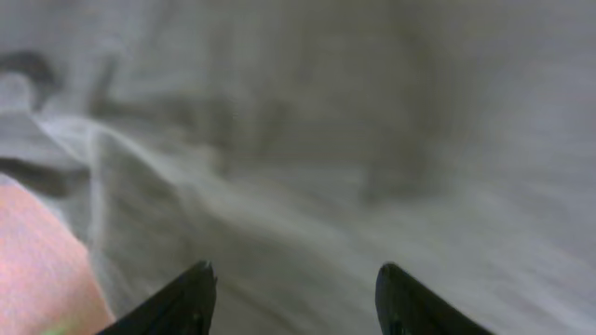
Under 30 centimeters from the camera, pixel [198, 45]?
yes
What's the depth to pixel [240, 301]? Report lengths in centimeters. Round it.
17 centimeters
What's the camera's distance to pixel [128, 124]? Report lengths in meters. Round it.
0.17 meters
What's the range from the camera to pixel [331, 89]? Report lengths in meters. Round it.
0.13 meters
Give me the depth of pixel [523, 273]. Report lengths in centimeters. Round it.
11 centimeters
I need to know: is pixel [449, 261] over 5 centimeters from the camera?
yes
